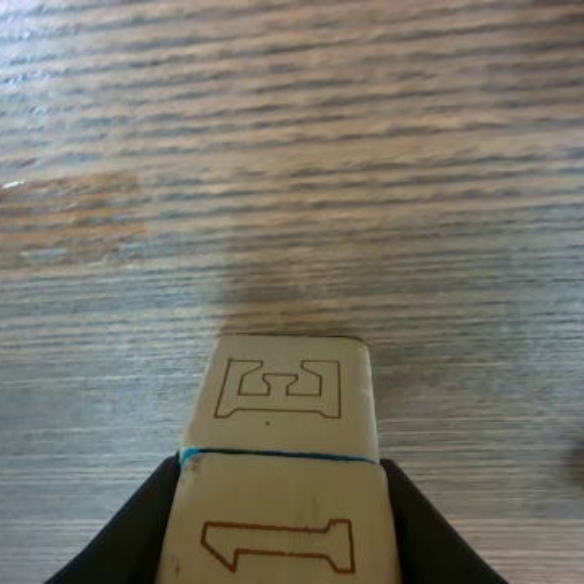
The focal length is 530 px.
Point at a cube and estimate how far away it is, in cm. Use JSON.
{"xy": [281, 519], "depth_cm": 6.7}
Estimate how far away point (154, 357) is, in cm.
11.0
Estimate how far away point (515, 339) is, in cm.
10.1
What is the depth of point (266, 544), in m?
0.07
